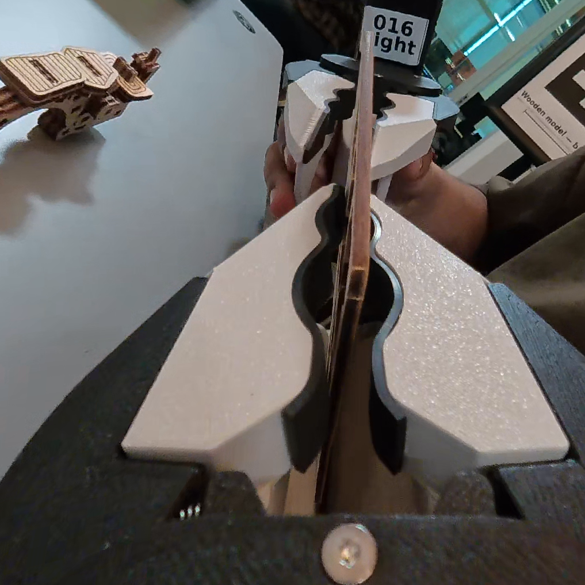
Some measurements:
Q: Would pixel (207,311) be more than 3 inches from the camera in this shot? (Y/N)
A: Y
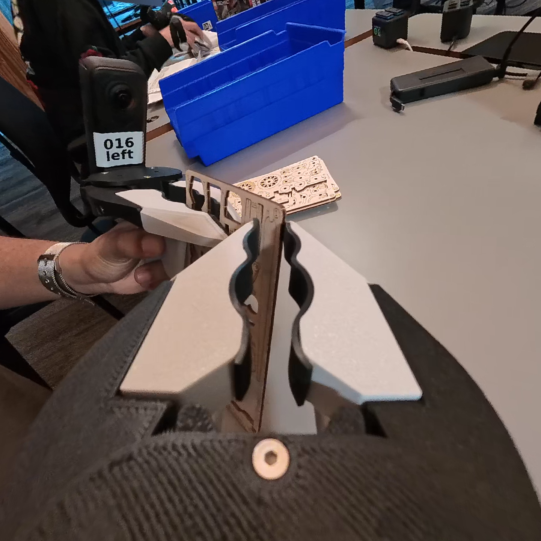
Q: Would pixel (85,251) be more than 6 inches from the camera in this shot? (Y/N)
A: Y
